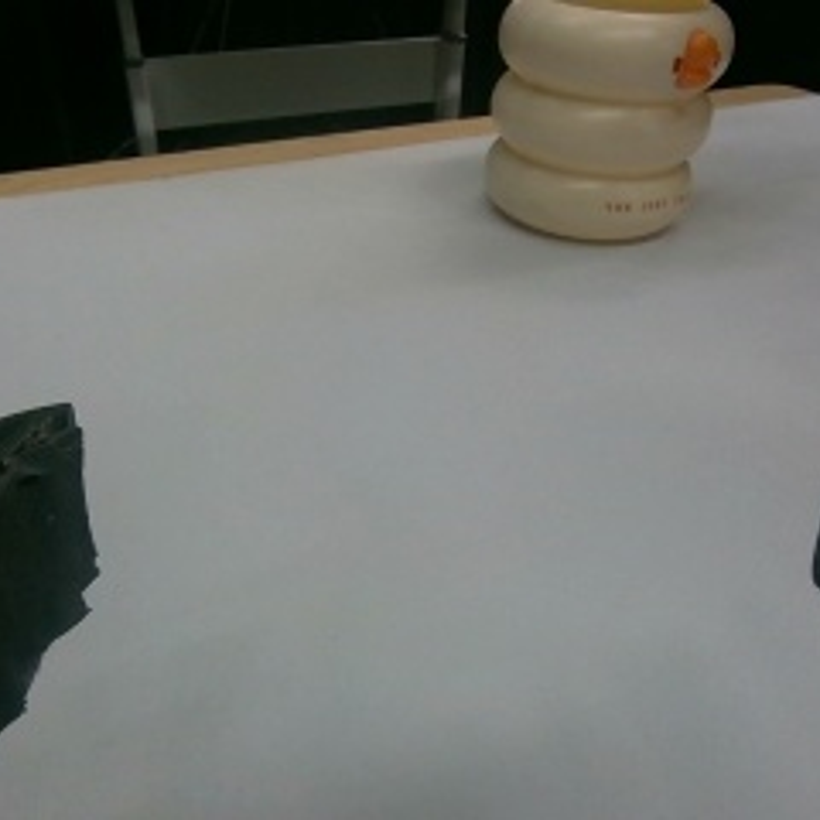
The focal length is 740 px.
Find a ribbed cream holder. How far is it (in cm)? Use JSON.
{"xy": [616, 59], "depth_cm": 30.3}
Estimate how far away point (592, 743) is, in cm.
15.9
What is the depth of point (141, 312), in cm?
29.5
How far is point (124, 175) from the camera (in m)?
0.464
